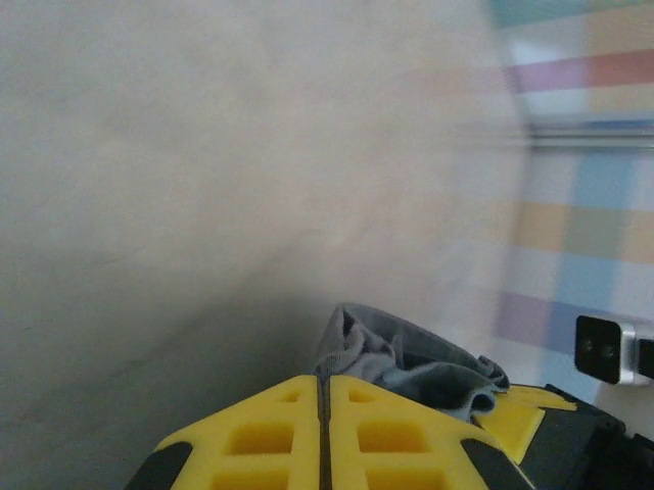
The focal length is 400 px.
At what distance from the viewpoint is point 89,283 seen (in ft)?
0.394

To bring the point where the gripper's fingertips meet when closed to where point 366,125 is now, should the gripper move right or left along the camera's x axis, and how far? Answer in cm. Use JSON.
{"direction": "right", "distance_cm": 2.6}

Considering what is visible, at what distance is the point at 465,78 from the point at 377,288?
23.2cm

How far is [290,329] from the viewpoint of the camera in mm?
207

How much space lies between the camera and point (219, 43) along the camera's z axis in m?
0.146

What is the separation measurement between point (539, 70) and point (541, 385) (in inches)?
20.48

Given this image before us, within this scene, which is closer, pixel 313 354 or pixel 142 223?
pixel 142 223

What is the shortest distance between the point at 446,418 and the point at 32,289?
10.9cm

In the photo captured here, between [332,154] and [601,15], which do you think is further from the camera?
[601,15]

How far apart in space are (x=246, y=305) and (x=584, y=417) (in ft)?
0.672

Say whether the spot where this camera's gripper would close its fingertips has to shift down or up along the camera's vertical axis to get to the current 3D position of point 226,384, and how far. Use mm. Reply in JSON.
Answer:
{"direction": "down", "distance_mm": 25}

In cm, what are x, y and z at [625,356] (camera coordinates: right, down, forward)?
(18.8, 6.8, 24.5)

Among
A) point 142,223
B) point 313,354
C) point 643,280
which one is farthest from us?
point 643,280

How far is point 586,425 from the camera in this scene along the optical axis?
22.9cm

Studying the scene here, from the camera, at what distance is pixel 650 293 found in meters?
0.640

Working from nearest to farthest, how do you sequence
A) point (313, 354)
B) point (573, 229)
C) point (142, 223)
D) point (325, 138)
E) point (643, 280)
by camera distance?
point (142, 223), point (325, 138), point (313, 354), point (643, 280), point (573, 229)

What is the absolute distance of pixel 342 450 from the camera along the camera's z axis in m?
0.061

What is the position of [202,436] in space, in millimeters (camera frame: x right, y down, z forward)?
(-19, 31, 65)

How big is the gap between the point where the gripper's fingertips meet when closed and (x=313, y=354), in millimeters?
139

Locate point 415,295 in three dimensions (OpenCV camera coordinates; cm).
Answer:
(8.2, 4.3, 35.0)

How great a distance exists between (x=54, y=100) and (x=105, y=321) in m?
0.066

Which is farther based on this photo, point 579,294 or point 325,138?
point 579,294

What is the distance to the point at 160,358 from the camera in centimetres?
14.5

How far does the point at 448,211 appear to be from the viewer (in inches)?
15.36

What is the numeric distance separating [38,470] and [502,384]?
0.781 feet

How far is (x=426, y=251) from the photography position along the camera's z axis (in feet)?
1.171

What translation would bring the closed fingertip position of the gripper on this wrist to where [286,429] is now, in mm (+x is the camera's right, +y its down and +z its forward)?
(-7, -3, -22)
